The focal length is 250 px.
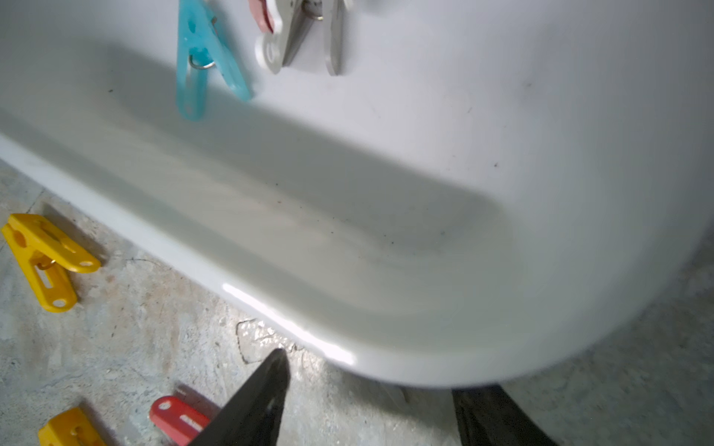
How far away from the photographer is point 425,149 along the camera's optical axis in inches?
4.26

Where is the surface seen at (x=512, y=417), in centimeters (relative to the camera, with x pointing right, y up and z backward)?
(3.8, -4.6, -6.3)

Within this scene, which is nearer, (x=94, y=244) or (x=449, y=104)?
(x=449, y=104)

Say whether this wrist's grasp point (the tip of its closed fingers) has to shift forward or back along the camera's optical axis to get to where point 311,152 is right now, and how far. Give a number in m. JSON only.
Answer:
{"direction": "forward", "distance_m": 0.021}

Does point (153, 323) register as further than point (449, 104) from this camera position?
Yes

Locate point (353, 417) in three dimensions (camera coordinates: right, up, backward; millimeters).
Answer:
(-4, -80, -109)

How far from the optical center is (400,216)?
0.354ft

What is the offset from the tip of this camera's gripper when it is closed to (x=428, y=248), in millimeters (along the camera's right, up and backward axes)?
(27, 40, -9)

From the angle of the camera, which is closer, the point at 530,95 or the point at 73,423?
the point at 530,95

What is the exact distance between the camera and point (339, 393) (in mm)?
111

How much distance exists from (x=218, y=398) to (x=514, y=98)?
183mm

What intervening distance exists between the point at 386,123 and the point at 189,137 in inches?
3.90

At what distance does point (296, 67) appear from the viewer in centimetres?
11.9

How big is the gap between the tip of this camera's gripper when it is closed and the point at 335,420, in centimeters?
3.8

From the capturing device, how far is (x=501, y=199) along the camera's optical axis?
101mm

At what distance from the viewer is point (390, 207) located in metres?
0.109

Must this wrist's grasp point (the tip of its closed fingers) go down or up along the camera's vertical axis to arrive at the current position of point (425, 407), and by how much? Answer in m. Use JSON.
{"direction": "down", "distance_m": 0.023}

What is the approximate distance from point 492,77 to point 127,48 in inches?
7.34

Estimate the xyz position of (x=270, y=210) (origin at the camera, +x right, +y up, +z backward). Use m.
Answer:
(-0.043, 0.004, -0.118)

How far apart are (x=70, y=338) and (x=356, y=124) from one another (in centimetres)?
18.6

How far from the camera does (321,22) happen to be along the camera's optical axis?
11.8 cm

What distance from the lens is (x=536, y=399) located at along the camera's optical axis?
0.325ft

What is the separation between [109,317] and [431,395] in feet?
0.546

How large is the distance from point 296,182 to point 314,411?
9.7 centimetres

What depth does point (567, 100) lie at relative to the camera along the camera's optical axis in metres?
0.099
